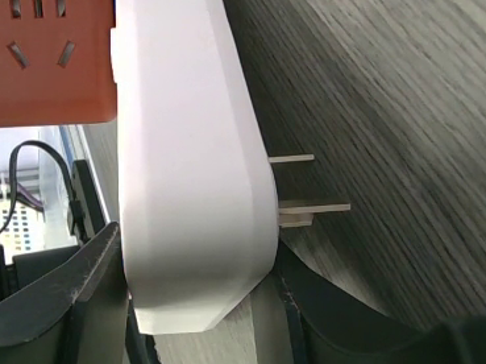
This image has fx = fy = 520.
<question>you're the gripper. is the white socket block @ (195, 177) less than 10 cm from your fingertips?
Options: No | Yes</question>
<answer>Yes</answer>
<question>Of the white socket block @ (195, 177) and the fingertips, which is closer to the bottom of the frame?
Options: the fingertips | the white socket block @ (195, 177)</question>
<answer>the fingertips</answer>
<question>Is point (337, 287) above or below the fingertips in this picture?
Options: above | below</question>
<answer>below</answer>
